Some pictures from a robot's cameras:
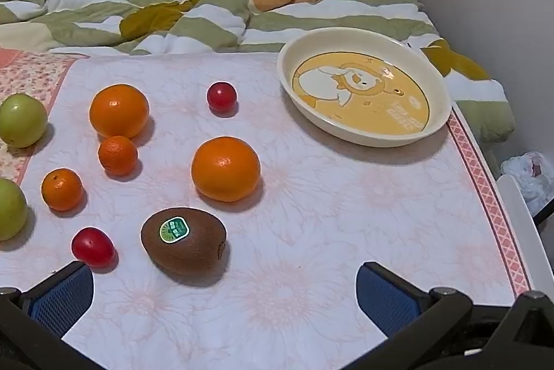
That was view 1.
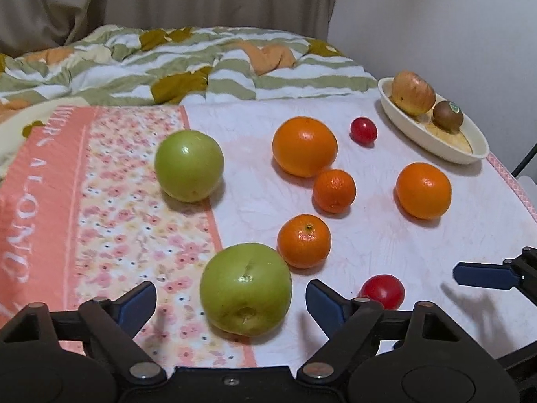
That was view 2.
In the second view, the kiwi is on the right.
